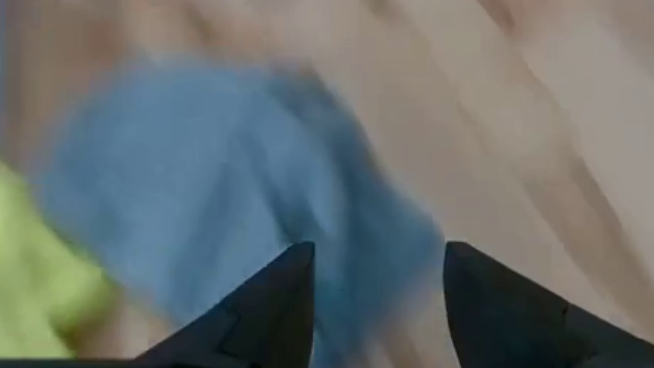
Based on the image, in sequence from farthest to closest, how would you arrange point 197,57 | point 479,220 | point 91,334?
point 197,57 > point 91,334 > point 479,220

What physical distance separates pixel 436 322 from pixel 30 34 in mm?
437

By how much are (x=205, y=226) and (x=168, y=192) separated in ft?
0.116

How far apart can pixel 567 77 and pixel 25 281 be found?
0.315 m

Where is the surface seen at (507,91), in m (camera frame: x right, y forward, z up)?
(0.099, 0.259, 0.051)

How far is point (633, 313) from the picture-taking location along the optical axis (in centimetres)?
19.7

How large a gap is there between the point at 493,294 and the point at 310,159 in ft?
0.505

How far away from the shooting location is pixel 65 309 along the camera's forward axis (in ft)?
0.886

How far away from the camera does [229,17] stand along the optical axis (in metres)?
0.363

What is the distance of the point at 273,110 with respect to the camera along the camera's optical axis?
23.5cm

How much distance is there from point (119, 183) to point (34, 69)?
0.219 meters

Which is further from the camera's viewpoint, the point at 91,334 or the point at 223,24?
the point at 223,24

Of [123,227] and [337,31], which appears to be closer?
[123,227]

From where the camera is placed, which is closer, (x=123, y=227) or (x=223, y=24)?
(x=123, y=227)

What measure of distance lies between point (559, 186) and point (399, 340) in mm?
107

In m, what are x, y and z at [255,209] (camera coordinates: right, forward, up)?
(-0.033, 0.225, -0.012)

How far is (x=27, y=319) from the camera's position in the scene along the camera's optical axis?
0.263 metres

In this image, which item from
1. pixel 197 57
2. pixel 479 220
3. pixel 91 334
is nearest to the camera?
pixel 479 220

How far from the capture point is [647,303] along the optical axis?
0.197m

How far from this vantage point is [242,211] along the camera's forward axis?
22.7 centimetres

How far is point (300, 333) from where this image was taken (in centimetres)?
8.5

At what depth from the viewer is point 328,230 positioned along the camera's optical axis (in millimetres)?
225

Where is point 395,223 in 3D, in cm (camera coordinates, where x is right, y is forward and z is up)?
(3.5, 24.8, -2.0)
